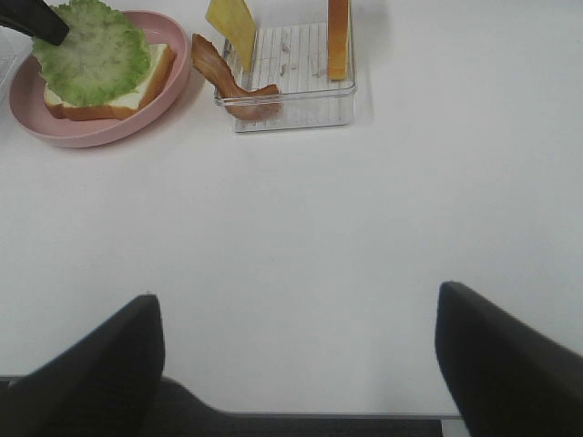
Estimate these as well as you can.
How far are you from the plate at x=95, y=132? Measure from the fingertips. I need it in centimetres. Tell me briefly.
39.1 cm.

